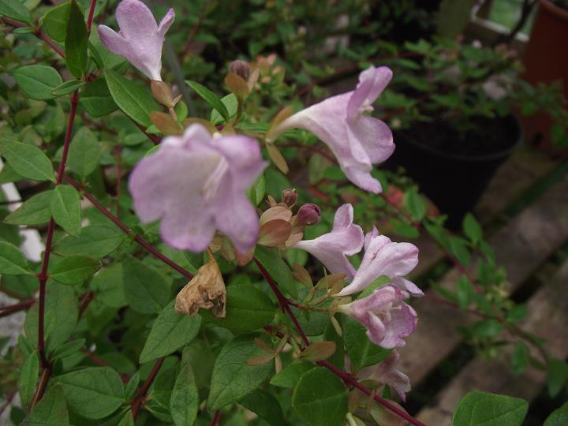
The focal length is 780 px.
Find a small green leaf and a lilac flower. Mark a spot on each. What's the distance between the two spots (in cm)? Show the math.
Small green leaf: at (489, 410), depth ≈ 30.0 cm
Lilac flower: at (199, 188), depth ≈ 24.4 cm
Offset across the image ≈ 13.5 cm
Depth offset = 30.0 - 24.4 = 5.6 cm
Distance = √(offset across the image² + depth offset²) = √(13.5² + 5.6²) = 14.6 cm
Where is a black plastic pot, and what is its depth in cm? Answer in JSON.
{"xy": [452, 171], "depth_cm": 81.0}
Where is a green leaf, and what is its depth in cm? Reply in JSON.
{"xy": [236, 372], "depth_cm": 29.4}
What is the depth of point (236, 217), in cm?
23.8
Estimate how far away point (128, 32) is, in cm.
30.6
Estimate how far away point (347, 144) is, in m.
0.268
